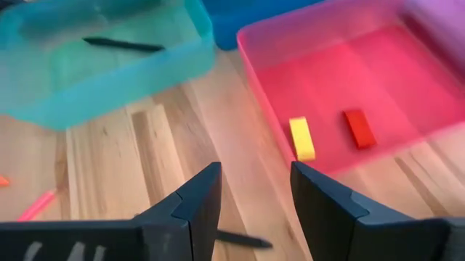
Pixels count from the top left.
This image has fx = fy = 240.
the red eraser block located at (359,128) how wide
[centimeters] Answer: 2.3 cm
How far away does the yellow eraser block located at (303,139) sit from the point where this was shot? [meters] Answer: 0.268 m
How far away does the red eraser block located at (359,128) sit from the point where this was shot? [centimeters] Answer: 26.7 cm
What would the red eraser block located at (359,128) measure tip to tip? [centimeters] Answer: 4.8 cm
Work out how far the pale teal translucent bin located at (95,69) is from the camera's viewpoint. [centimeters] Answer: 35.2 cm
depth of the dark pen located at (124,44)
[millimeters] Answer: 363 mm
